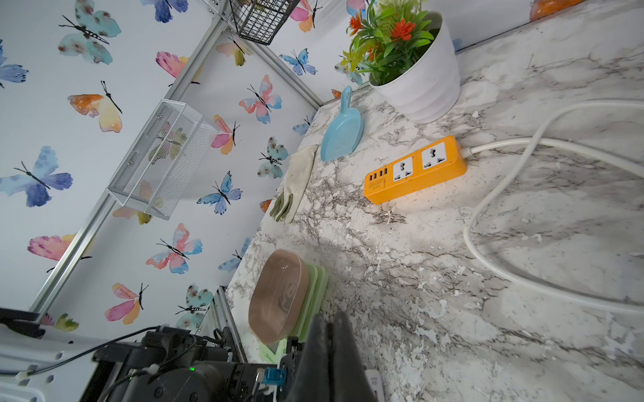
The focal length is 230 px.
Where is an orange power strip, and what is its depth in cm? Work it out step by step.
Location: (432, 165)
Endpoints: (366, 197), (461, 152)
Span in pixels = sqrt((461 - 366)**2 + (197 - 152)**2) = 105 px
Real span ~ 15.2 cm
Distance from the camera = focal length * real span / span in pixels = 230 * 15.2 / 105 = 33.3 cm
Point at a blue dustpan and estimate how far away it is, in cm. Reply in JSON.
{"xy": [343, 134], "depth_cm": 61.0}
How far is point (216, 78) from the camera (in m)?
0.71
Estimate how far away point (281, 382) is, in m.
0.23
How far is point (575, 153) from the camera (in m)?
0.23
